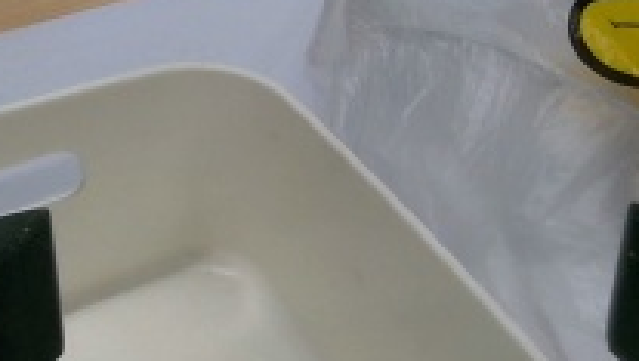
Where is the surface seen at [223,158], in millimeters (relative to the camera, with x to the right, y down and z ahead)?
(-35, -8, 238)

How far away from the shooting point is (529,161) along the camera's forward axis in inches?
13.27

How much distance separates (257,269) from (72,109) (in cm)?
9.8

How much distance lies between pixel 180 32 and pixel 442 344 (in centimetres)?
27.8

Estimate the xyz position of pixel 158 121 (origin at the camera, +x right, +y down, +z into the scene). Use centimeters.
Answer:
(-5.5, -2.0, 22.6)

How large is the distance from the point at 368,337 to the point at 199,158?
0.284 feet

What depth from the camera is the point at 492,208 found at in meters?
0.314

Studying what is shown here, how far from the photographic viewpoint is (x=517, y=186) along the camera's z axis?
1.067 feet

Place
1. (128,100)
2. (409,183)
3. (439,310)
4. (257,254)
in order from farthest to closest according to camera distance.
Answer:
(409,183) → (257,254) → (128,100) → (439,310)

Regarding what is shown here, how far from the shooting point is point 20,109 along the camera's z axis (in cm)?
20.0

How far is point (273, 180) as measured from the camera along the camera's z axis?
231mm

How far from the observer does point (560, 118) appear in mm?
363

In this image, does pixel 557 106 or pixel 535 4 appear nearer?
pixel 557 106

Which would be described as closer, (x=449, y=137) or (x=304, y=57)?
(x=449, y=137)

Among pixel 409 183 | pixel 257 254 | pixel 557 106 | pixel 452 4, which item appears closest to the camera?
pixel 257 254

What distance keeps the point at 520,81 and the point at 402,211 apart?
0.744ft

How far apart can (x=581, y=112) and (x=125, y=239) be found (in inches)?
9.80

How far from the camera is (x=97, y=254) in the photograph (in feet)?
0.803

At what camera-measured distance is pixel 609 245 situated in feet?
0.999

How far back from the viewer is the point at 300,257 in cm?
23.4

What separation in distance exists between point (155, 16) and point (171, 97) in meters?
0.204

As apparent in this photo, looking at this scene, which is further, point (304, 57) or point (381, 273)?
point (304, 57)

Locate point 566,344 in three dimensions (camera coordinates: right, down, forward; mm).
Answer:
(95, 64, 267)
